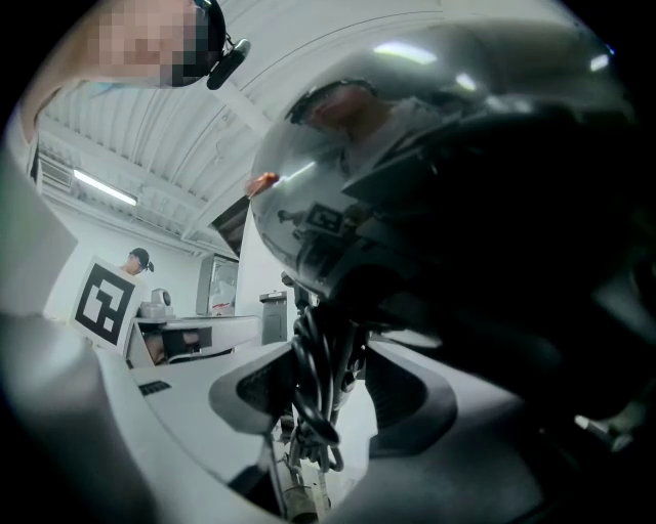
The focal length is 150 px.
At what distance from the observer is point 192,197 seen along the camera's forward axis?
175.9 cm

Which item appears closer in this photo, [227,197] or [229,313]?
[229,313]

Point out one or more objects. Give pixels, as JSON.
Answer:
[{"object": "cord", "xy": [315, 381]}]

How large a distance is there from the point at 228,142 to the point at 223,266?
1.54m

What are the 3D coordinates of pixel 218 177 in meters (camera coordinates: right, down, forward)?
(-1.462, -1.128, 1.622)

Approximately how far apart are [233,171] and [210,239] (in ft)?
5.59

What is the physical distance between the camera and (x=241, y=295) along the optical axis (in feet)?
4.11

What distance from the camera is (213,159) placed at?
136.6cm

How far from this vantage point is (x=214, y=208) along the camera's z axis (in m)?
1.88

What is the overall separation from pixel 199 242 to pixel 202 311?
1681mm

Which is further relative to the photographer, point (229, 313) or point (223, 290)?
point (223, 290)

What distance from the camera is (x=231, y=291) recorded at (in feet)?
6.20

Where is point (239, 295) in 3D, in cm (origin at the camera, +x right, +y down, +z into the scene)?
(-81.9, 28.8, 126.4)

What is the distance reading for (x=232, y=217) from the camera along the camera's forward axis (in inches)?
84.41

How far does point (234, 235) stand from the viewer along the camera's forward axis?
8.069 feet

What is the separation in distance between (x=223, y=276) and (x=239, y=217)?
3.145 feet

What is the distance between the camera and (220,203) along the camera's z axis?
1820 millimetres
